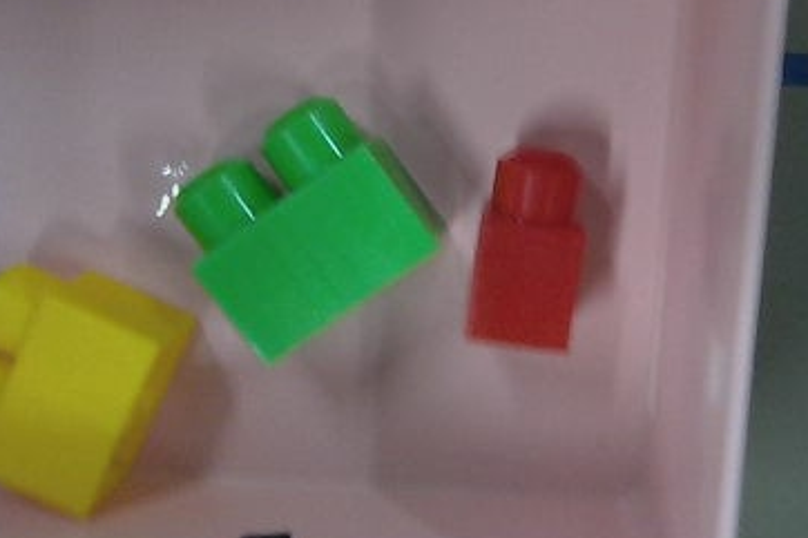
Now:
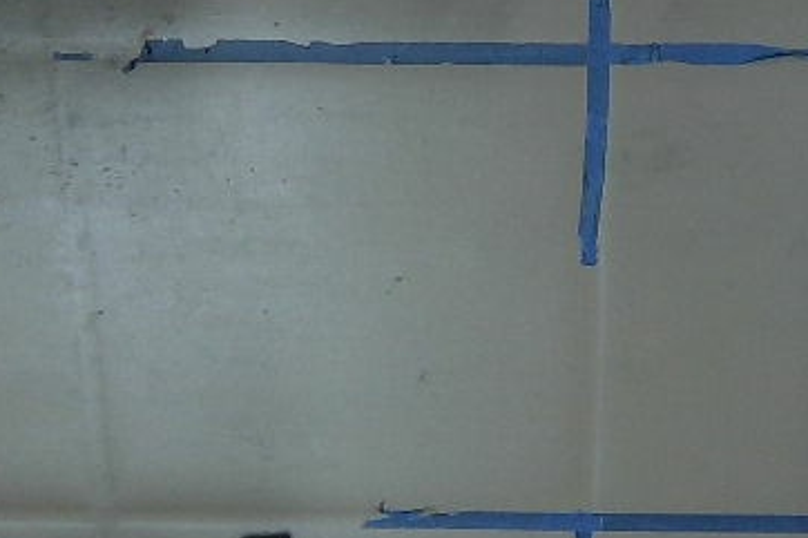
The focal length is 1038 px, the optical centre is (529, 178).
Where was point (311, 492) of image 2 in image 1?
out of view
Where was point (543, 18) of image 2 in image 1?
out of view
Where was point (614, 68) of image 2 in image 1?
out of view
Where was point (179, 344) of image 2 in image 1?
out of view
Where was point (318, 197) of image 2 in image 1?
out of view
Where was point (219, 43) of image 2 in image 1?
out of view
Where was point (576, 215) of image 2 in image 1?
out of view
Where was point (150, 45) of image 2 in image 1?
out of view
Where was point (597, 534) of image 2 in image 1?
out of view
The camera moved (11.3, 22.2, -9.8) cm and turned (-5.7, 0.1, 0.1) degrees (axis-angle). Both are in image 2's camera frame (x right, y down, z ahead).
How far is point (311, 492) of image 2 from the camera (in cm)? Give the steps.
In image 1: out of view, so can't triangulate
Depth ≈ 53.3 cm
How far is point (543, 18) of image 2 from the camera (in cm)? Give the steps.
In image 1: out of view, so can't triangulate
Depth ≈ 47.4 cm
